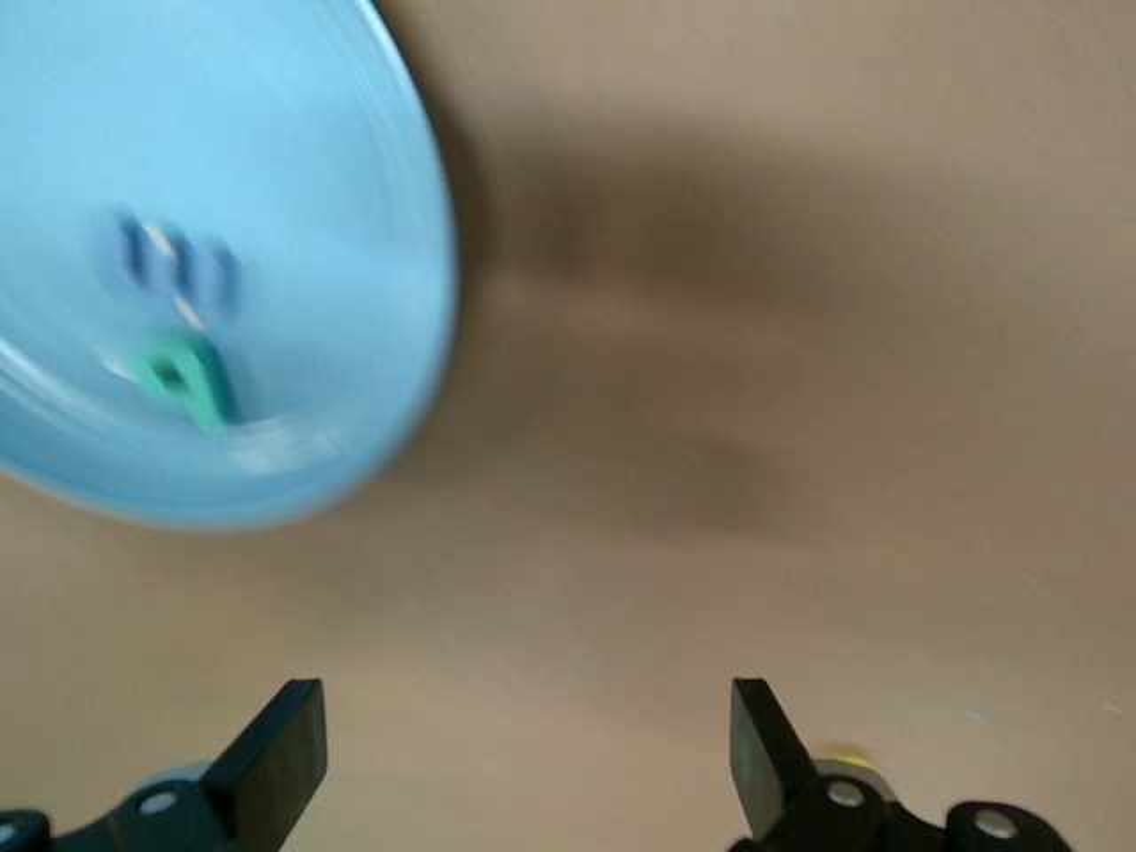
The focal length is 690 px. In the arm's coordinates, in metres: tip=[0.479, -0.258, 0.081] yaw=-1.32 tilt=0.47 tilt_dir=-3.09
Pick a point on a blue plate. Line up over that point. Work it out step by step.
Blue plate: at (231, 256)
Where the gripper would land: (566, 481)
Offset right in the picture ≈ -0.098 m
Offset up in the picture ≈ 0.080 m
Picture right, in the arm's axes = (cos(yaw), sin(yaw)) = (cos(-1.32), sin(-1.32)) = (0.248, -0.969)
Picture up, in the arm's axes = (-sin(yaw), cos(yaw)) = (0.969, 0.248)
Move = offset right × picture right + offset up × picture up = -0.098 × (0.248, -0.969) + 0.080 × (0.969, 0.248) = (0.053, 0.115) m
Goal = tip + move = (0.479, -0.258) + (0.053, 0.115) = (0.532, -0.143) m
Length of the move = √(0.053² + 0.115²) = 0.127 m
Lined up already (within 0.02 m)? 0.127 ≥ 0.02, so no
